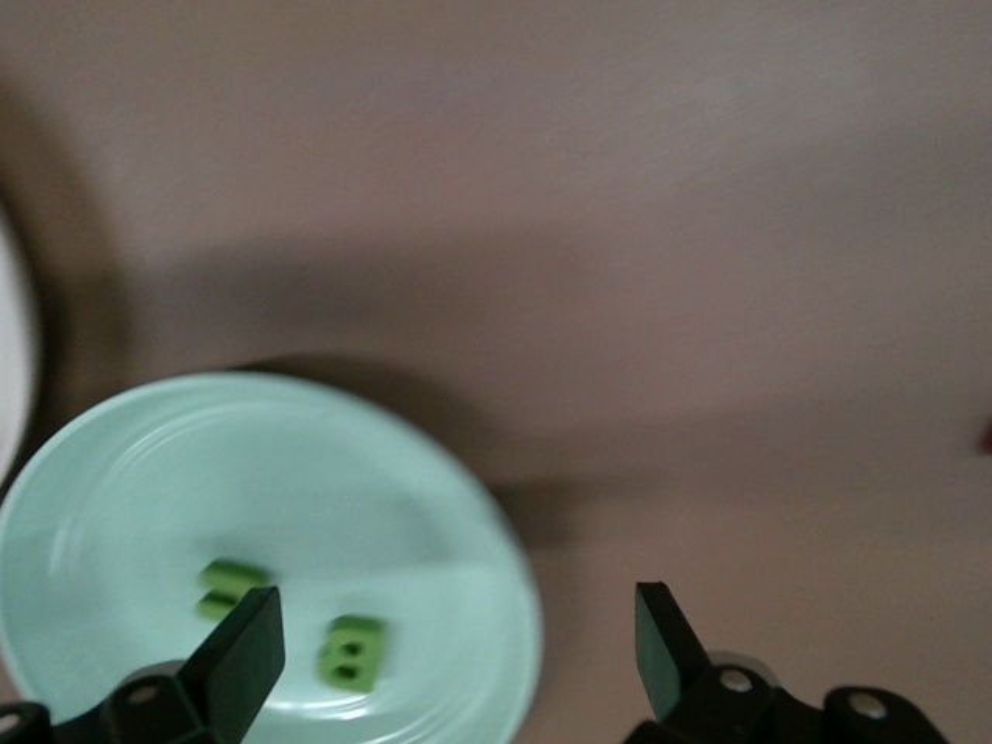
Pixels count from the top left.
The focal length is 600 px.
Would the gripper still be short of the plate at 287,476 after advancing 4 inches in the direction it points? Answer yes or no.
no
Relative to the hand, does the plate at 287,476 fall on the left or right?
left
